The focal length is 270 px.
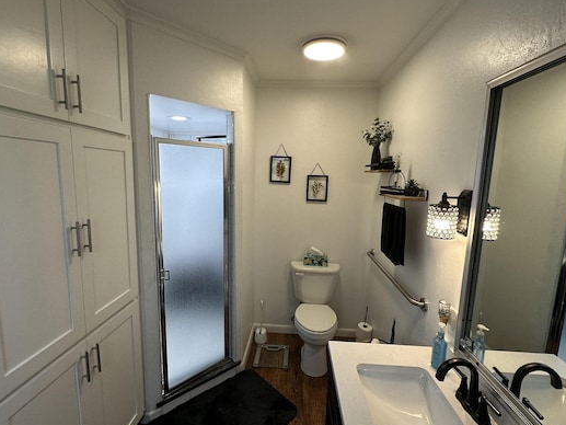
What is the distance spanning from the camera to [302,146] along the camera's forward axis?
2624 millimetres

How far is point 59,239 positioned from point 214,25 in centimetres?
141

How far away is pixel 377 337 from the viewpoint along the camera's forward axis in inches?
92.3

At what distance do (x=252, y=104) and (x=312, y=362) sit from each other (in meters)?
2.29

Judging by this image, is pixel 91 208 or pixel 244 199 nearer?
pixel 91 208

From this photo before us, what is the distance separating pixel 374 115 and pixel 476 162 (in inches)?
63.5

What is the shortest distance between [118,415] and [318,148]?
245 cm

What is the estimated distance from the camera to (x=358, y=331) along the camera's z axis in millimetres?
2471

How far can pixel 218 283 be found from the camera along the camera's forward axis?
210 cm

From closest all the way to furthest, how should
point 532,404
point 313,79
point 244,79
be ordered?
point 532,404, point 244,79, point 313,79

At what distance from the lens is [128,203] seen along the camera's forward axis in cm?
150

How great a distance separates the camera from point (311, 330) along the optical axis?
214 cm

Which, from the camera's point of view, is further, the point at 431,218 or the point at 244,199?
the point at 244,199

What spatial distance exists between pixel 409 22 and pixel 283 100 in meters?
1.26

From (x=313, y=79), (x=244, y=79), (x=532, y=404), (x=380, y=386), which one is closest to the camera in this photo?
(x=532, y=404)

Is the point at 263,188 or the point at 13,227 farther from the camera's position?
the point at 263,188

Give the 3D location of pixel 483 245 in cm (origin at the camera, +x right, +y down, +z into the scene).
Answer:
(81, 13, 110)

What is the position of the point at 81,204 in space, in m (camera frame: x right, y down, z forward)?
(-0.90, -0.04, 1.18)

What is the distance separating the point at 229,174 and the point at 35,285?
4.27ft

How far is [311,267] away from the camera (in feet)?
8.58

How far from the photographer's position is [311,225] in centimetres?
273

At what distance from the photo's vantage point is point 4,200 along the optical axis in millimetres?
872

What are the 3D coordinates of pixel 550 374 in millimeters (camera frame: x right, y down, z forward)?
(798, 483, 823)
